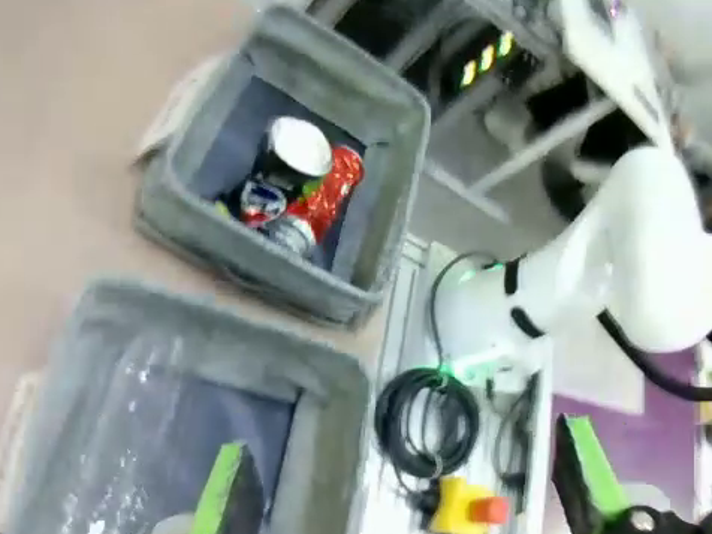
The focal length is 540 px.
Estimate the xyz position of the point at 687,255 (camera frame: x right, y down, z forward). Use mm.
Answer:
(328, -16, 470)

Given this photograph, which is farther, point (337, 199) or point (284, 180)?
point (337, 199)

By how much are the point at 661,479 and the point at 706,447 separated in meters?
0.336

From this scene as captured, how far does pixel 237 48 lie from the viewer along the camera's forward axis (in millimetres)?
477

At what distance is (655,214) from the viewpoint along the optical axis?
1.681 ft

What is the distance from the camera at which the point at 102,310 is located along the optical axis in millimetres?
368

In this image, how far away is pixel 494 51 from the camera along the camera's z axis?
174.0 cm

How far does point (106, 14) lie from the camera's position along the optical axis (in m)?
0.505

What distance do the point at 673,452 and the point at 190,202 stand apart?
91.0 centimetres

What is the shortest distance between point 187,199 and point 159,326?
0.328 ft

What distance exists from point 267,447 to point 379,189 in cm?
32.0

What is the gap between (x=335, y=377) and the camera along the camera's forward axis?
42.3cm

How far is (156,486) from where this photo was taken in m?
0.375

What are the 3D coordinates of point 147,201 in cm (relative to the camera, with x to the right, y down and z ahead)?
(-17.6, -5.7, 43.4)

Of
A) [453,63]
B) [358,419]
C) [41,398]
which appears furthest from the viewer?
[453,63]

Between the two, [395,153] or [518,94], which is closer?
[395,153]

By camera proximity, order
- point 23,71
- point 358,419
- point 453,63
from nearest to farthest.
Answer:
point 358,419 → point 23,71 → point 453,63

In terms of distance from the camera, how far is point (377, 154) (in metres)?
0.643

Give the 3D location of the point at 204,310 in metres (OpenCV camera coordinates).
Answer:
(-0.105, 0.029, 0.365)

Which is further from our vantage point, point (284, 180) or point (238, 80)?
point (238, 80)

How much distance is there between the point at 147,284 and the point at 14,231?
15.4 centimetres

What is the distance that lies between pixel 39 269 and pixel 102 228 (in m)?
0.068

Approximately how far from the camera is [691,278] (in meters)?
0.467
